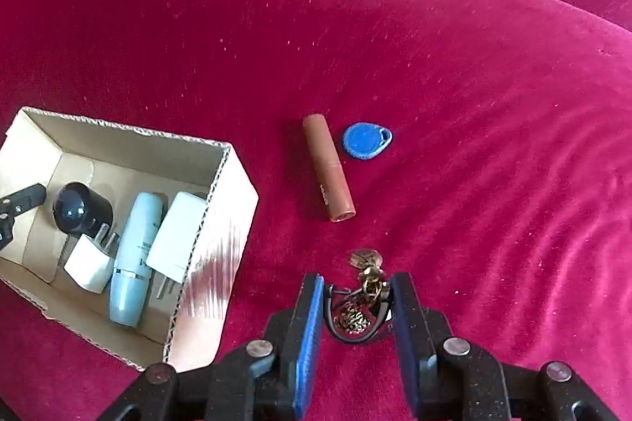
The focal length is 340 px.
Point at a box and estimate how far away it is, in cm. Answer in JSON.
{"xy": [79, 139], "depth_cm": 18.5}
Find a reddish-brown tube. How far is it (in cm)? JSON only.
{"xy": [328, 167], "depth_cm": 21.4}
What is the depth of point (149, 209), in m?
0.188
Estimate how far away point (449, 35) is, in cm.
28.0
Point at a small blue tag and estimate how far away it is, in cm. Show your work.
Position in the image: (364, 142)
Edge pixels: (349, 155), (379, 125)
Size in pixels = √((379 - 349)² + (155 - 125)²) = 42 px
Actual size ≈ 3.0 cm
Depth = focal length · actual size / size in pixels = 340 · 3.0 / 42 = 24.3 cm
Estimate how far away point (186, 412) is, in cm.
5.8
